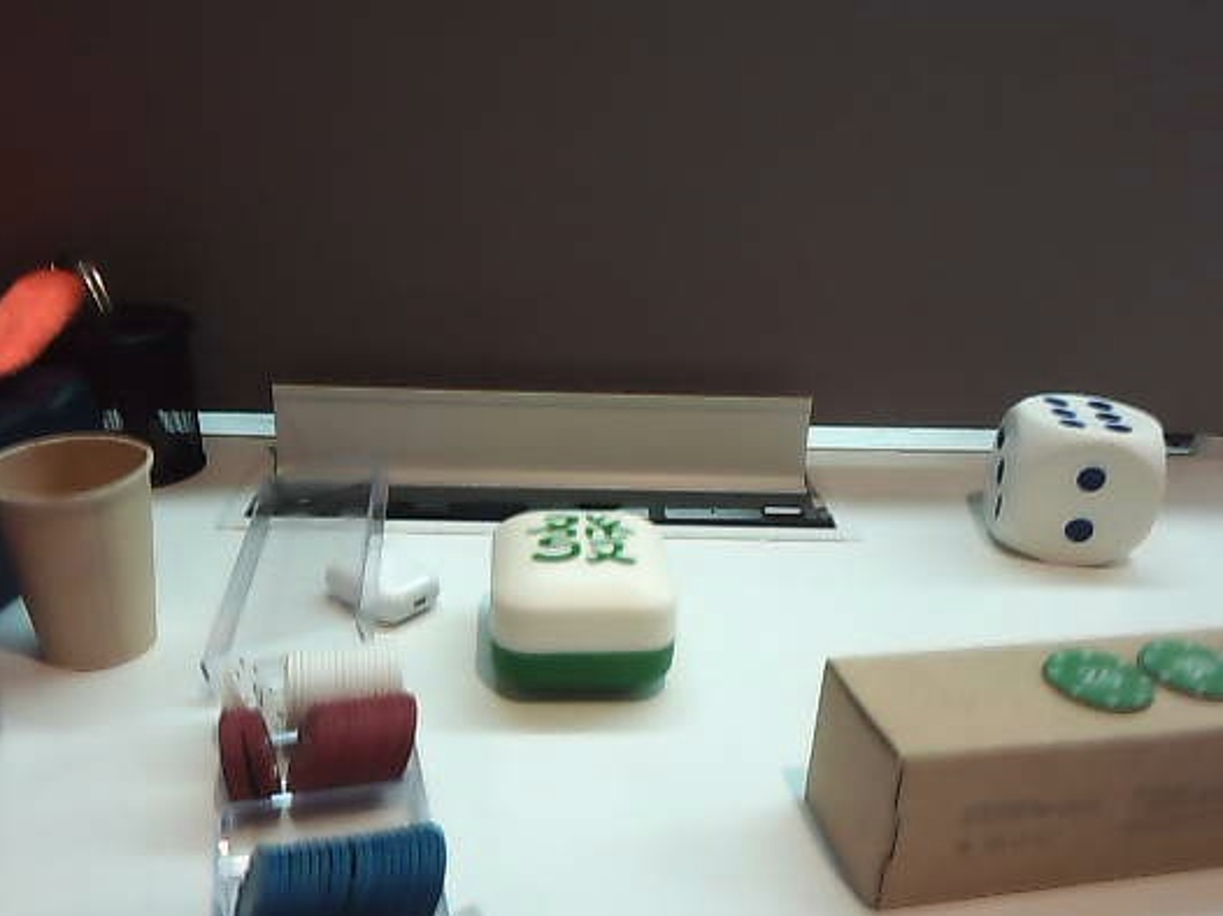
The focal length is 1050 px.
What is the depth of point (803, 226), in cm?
70.0
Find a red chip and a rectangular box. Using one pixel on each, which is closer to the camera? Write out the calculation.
Red chip: pixel (247, 756), depth ≈ 40.2 cm
Rectangular box: pixel (966, 779), depth ≈ 36.4 cm
Comparison: 36.4 < 40.2
Answer: rectangular box
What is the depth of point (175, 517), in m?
0.656
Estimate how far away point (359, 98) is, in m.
0.656
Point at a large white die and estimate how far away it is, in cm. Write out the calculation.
Location: (1075, 489)
Edge pixels: (1065, 564), (1086, 395)
Size in pixels = √((1086 - 1065)² + (564 - 395)²) = 170 px
True size ≈ 10.6 cm
Depth = focal length · true size / size in pixels = 1050 · 10.6 / 170 = 65.5 cm
